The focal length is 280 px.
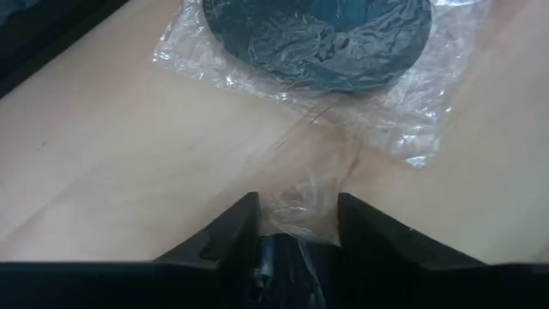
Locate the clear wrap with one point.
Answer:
[300, 202]

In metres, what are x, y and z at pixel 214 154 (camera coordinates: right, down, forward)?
(-0.025, -0.001, 0.115)

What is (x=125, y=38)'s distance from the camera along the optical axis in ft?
0.401

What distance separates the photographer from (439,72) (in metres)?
0.120

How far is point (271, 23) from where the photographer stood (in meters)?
0.121

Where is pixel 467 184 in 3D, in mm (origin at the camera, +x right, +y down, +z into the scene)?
(78, 11, 113)

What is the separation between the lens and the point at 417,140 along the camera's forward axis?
116 mm

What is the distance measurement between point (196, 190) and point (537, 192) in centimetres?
13.9

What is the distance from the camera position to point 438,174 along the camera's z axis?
0.114 metres

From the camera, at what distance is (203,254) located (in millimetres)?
60

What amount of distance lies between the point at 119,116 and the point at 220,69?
0.155 feet

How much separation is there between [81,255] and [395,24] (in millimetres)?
161

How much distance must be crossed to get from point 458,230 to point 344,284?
2.03 inches

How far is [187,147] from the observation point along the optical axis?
11.5cm

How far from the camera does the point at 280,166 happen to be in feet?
0.375
